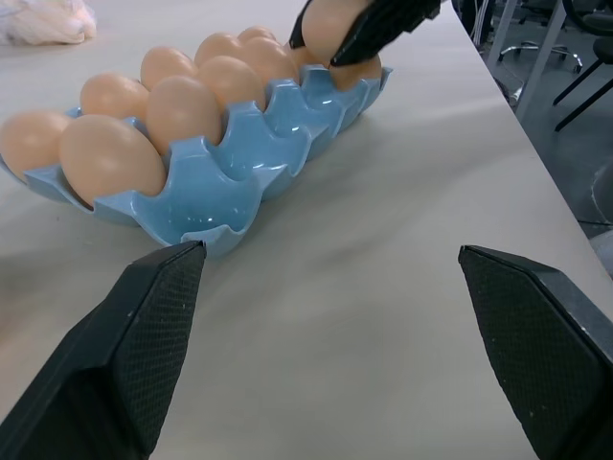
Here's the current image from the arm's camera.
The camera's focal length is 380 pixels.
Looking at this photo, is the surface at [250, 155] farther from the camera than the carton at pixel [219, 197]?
yes
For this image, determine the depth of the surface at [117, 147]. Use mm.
It's 160 mm away.
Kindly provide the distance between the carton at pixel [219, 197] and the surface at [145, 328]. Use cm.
My estimate is 11.0 cm.
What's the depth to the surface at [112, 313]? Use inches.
Close to 2.5 in.
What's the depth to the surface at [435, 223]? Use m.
The surface at [435, 223] sits about 0.190 m away.
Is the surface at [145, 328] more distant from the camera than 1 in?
yes
